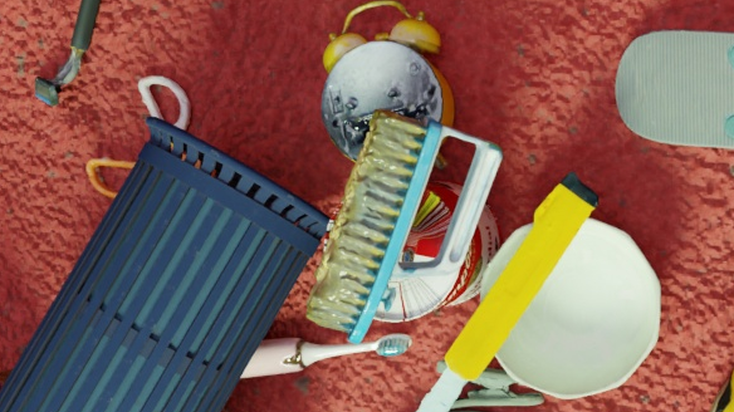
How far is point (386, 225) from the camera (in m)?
0.628
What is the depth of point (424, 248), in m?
0.698
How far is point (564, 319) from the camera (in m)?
0.722
